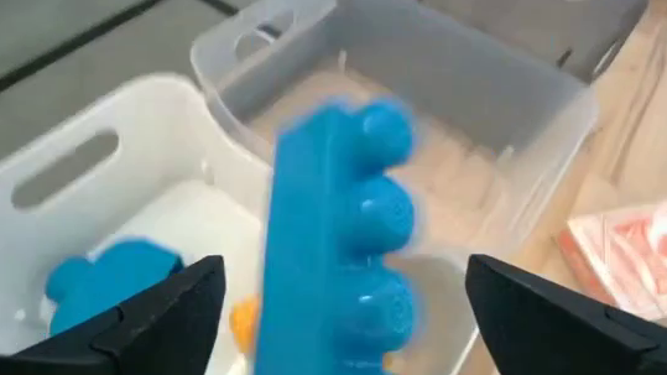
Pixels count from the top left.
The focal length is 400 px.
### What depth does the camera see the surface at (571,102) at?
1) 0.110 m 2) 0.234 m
2) 0.234 m

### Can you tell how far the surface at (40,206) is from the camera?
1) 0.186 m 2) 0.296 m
1) 0.186 m

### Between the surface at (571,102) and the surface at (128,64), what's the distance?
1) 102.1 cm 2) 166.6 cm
2) 166.6 cm

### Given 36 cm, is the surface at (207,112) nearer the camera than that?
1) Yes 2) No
1) Yes

